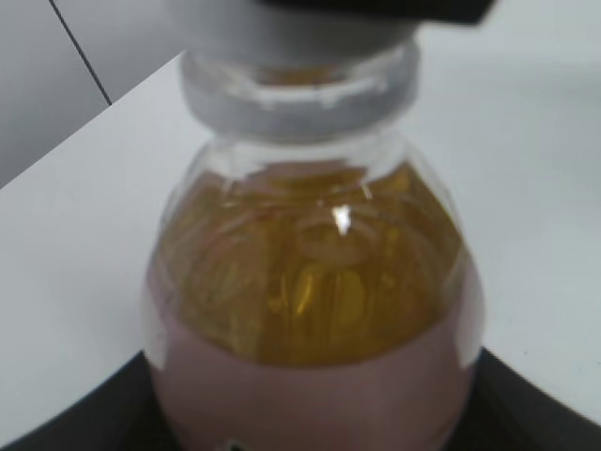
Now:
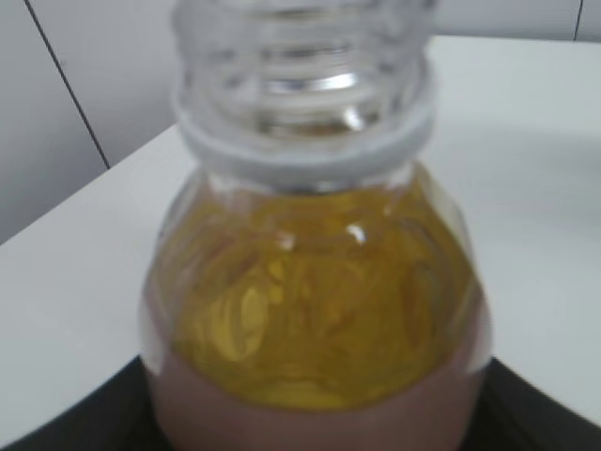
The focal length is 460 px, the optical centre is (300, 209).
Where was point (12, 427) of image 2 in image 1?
[31, 358]
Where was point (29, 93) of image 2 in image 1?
[20, 24]
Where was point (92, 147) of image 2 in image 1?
[90, 81]
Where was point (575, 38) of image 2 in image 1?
out of view
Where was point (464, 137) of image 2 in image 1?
[483, 54]
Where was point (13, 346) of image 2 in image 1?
[27, 281]
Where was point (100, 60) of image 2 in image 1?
out of view
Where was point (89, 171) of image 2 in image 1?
[90, 107]
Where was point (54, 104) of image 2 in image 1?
[47, 36]
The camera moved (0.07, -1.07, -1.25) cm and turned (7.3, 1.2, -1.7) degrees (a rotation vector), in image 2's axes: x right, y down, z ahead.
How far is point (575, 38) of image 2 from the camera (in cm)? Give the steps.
In image 1: out of view, so can't triangulate
Estimated depth ≈ 59.5 cm
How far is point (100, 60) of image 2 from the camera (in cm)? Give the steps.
In image 1: out of view, so can't triangulate
Estimated depth ≈ 56.7 cm
